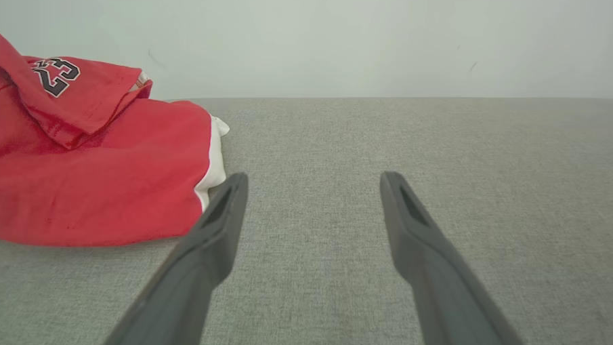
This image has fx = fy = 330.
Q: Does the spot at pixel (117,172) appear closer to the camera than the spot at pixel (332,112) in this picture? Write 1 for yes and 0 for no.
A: 1
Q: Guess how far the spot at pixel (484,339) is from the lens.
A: About 0.060m
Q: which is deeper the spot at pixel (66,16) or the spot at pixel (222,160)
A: The spot at pixel (66,16)
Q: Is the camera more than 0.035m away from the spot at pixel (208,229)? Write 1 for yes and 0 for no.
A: 1
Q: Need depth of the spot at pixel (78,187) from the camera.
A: About 0.223m
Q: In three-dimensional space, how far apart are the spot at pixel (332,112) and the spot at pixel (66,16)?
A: About 0.538m
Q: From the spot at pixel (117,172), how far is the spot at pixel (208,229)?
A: About 0.191m
